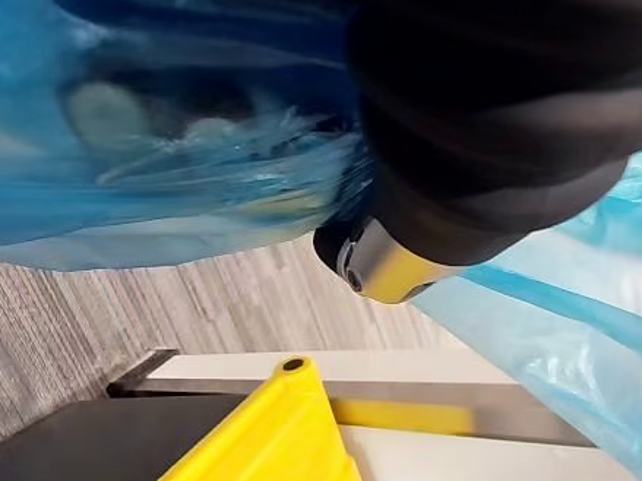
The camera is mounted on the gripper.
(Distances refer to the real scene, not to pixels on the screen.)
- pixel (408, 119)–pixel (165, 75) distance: 5.1 centimeters.
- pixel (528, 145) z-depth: 6.7 centimeters.
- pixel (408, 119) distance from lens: 7.1 centimeters.
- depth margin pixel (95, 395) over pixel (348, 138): 66.9 centimeters.
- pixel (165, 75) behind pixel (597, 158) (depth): 2.0 centimeters.
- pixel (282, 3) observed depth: 7.6 centimeters.
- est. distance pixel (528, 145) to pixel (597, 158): 1.2 centimeters.
